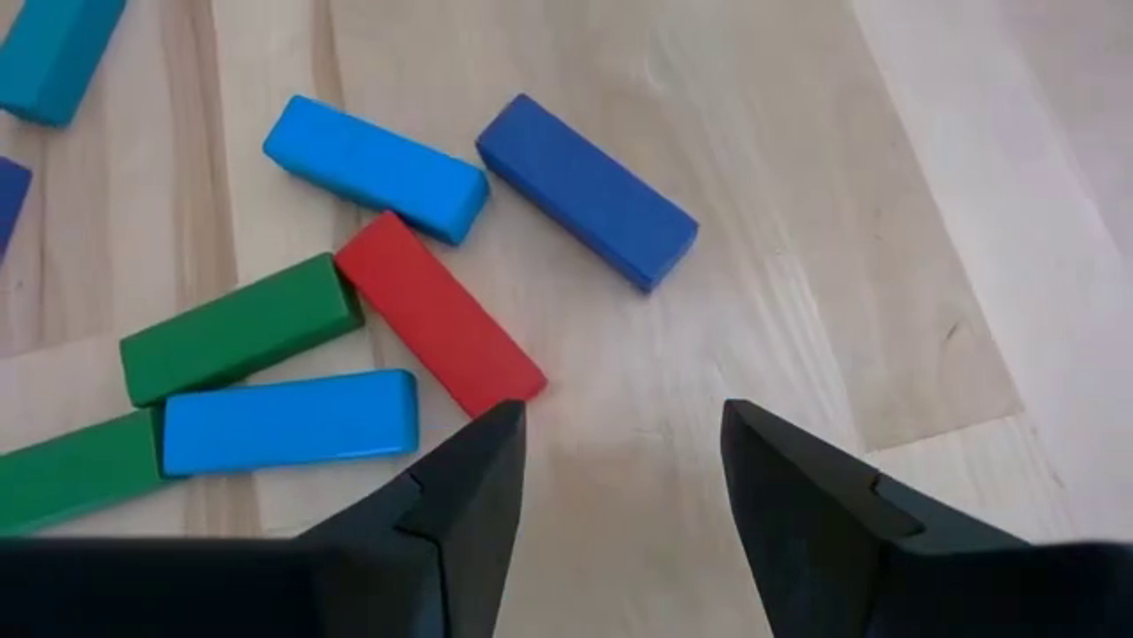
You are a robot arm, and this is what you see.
Q1. how long is the green bar at (x=238, y=330)
A1. 0.08 m.

Q2. what is distance of the green bar at (x=238, y=330) to the camera
A2. 0.18 m.

Q3. Could you tell me whether the green bar at (x=238, y=330) would fit into a gap 0.047 m wide?
A3. Yep.

Q4. What is the real-world size of the dark blue bar at (x=586, y=188) at its longest?
A4. 0.08 m.

Q5. Let's figure out how wide the dark blue bar at (x=586, y=188) is.
A5. 0.03 m.

Q6. Let me know the depth of the light blue bar at (x=377, y=167).
A6. 0.19 m.

Q7. What is the depth value of the red bar at (x=438, y=314)?
A7. 0.18 m.

